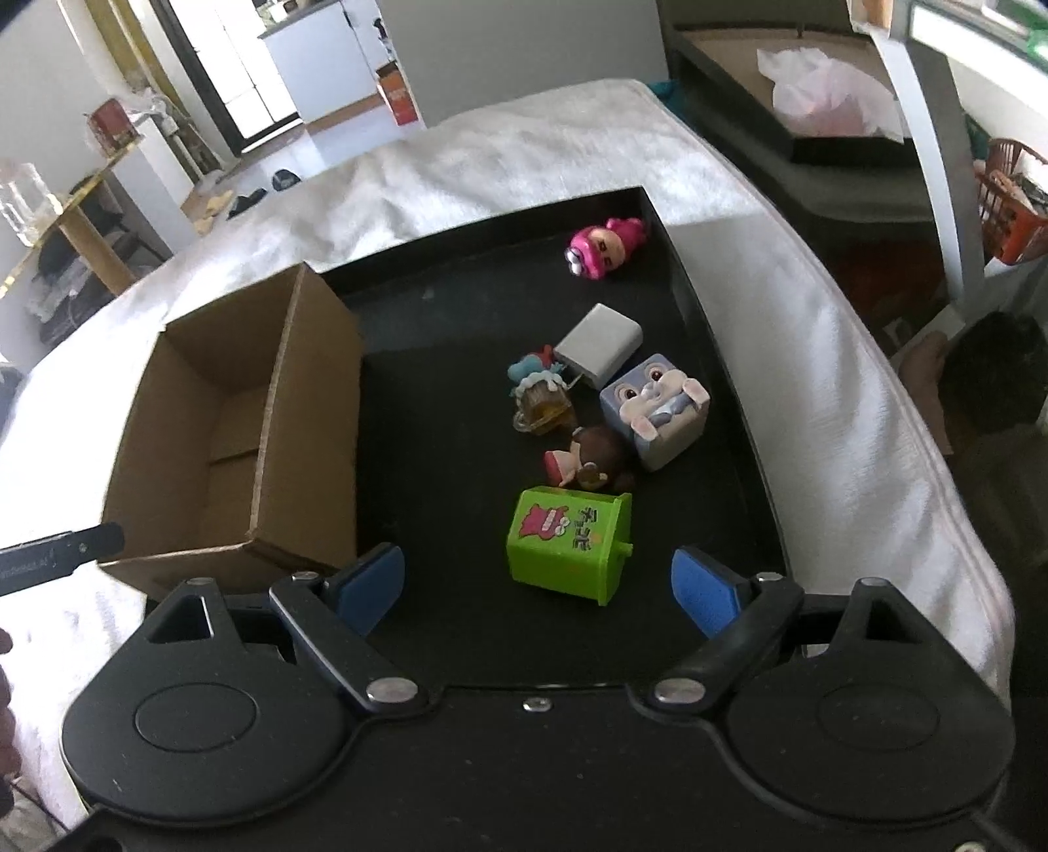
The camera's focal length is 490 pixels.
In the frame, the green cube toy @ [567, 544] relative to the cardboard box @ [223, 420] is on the right.
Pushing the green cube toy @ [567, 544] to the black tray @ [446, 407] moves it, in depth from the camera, farther
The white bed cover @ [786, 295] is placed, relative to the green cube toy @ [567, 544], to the right in this shot.
